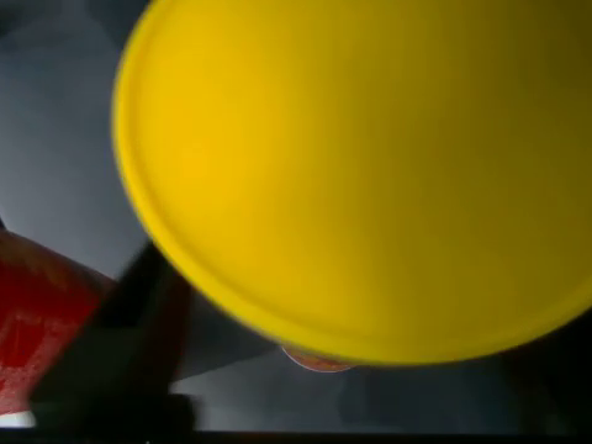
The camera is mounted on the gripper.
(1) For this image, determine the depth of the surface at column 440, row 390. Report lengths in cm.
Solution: 23.2
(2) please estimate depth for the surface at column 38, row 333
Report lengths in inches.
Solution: 5.2
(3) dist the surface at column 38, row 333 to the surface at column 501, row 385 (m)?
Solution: 0.232
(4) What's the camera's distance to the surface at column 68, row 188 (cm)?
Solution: 29.4
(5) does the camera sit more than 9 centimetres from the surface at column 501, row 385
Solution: Yep
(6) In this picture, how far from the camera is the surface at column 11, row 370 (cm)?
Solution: 12.5
